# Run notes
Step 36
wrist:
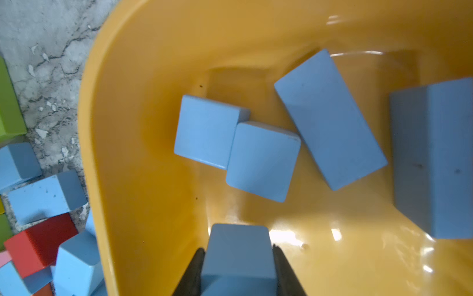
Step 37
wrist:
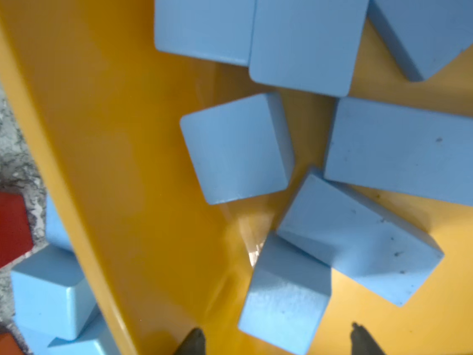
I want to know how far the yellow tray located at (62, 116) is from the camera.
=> The depth is 7.2 centimetres.
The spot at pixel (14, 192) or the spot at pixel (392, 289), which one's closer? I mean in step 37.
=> That would be the spot at pixel (392, 289).
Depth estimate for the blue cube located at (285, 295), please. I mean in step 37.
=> It's roughly 10.3 centimetres from the lens.
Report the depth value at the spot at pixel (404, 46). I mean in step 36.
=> I'd estimate 9.4 centimetres.
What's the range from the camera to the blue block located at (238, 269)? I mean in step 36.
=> 7.2 centimetres or so.
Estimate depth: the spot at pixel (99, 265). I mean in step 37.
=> The camera is 7.6 centimetres from the spot at pixel (99, 265).
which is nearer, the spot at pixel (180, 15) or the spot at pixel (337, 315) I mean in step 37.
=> It looks like the spot at pixel (180, 15) is nearer.
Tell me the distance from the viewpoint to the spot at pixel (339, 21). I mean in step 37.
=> Around 7.4 centimetres.
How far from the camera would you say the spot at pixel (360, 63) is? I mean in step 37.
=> The camera is 10.1 centimetres from the spot at pixel (360, 63).
